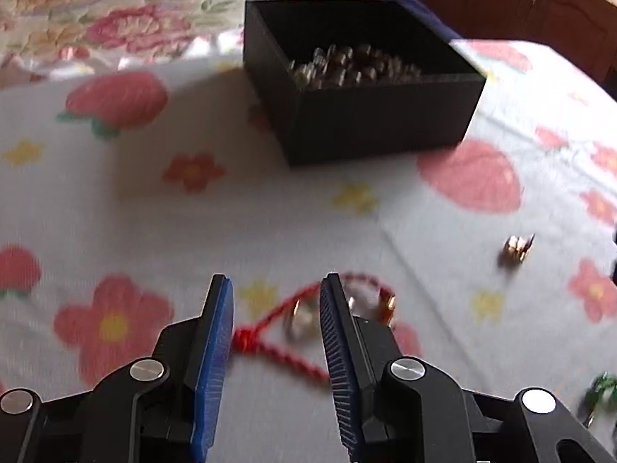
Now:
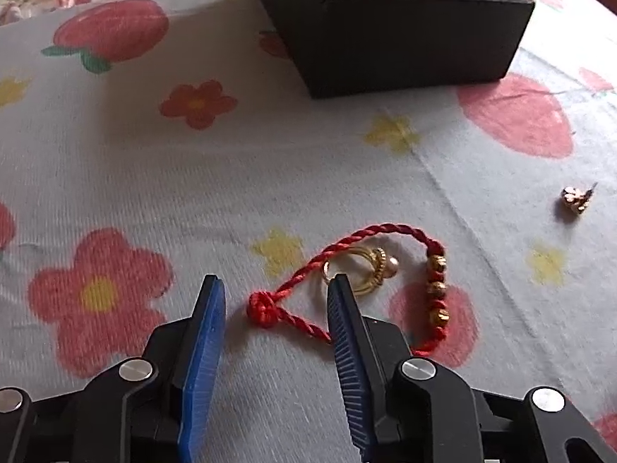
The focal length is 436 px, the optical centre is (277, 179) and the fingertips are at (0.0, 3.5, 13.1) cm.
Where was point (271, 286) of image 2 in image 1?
[252, 323]
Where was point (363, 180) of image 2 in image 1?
[330, 237]
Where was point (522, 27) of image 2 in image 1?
[474, 102]
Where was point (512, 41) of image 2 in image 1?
[466, 114]
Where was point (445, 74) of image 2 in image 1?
[407, 143]
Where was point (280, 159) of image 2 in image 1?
[262, 220]
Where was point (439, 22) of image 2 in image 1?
[399, 102]
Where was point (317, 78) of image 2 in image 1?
[294, 152]
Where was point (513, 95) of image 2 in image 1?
[468, 159]
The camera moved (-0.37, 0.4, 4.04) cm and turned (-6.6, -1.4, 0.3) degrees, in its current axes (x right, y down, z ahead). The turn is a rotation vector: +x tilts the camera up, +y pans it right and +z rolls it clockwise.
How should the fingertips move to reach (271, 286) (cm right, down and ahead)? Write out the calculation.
In image 1: (252, 323)
Lens distortion: too large to triangulate
Depth by eye ≈ 14.8 cm
Right of the camera = (x − centre x) × depth / focal length = (271 − 277) × 14.8 / 436 = -0.2 cm
Down from the camera = (y − centre y) × depth / focal length = (286 − 179) × 14.8 / 436 = 3.6 cm
Offset = (right, down, depth) − fingertips = (-0.2, 3.6, 14.8) − (0.0, 3.5, 13.1) = (-0.2, 0.1, 1.7) cm
If I closed now, would that point be between the fingertips? no
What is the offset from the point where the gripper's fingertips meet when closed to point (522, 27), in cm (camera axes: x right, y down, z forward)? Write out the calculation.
In image 1: (474, 102)
Lens distortion: too large to triangulate
Depth by eye ≈ 20.3 cm
Right of the camera ≈ 13.5 cm
Down from the camera ≈ -8.4 cm
Offset = (right, down, depth) − fingertips = (13.5, -8.4, 20.3) − (0.0, 3.5, 13.1) = (13.5, -11.9, 7.2) cm
If I closed now, would that point be between the fingertips? no
